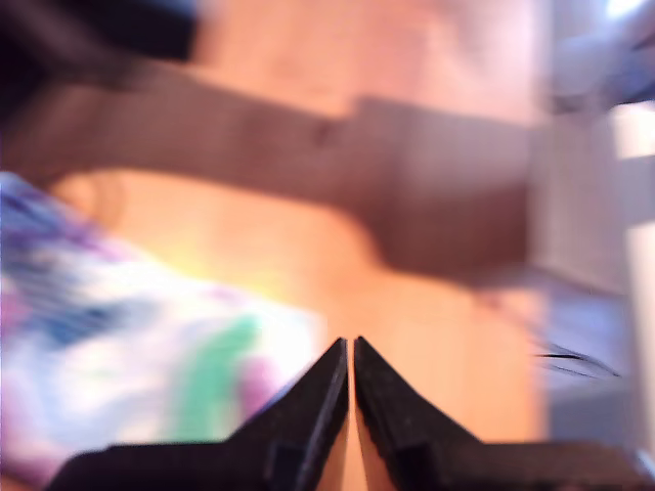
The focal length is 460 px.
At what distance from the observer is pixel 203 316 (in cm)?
17.9

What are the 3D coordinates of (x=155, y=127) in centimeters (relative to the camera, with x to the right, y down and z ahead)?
(-7.8, -5.4, 19.9)

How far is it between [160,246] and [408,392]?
124mm

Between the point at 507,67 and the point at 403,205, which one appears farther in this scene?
the point at 507,67

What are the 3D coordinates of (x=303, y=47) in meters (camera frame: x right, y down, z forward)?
(-0.019, -0.113, 0.253)

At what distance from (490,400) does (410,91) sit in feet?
0.584

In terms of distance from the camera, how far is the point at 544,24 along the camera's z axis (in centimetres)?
37.4

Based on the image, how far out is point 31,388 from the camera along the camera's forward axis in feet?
0.489

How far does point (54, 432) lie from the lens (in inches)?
5.80

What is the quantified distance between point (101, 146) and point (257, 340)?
0.099 metres

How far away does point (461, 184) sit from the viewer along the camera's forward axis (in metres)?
0.265

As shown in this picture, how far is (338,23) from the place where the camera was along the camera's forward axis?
272 mm

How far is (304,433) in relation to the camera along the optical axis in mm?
82

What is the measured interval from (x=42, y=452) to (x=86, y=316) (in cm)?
4.4

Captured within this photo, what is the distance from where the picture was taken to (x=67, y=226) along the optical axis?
171mm

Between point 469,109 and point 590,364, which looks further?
point 469,109

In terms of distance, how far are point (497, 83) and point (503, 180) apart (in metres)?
0.080

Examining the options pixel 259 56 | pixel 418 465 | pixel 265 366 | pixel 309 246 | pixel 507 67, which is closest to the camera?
pixel 418 465

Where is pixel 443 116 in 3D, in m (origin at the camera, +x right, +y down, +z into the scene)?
(0.063, -0.084, 0.280)

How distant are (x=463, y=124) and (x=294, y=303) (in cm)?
16.5

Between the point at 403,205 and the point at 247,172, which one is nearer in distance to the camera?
the point at 247,172

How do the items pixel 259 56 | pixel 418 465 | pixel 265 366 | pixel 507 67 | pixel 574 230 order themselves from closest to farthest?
pixel 418 465 < pixel 265 366 < pixel 259 56 < pixel 574 230 < pixel 507 67

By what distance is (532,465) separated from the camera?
5.4cm
